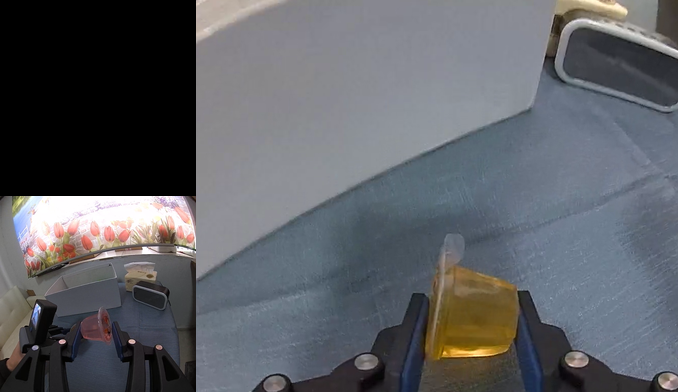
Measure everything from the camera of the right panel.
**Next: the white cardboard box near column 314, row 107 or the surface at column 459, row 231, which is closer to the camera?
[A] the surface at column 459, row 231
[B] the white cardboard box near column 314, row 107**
[B] the white cardboard box near column 314, row 107

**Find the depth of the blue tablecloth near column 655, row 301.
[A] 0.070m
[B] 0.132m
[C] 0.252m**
[B] 0.132m

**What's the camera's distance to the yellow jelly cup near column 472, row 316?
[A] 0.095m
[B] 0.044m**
[A] 0.095m

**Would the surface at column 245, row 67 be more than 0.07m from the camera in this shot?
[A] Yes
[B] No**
[A] Yes

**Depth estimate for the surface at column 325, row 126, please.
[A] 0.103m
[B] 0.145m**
[B] 0.145m

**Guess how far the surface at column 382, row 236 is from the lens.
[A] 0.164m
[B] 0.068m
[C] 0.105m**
[A] 0.164m

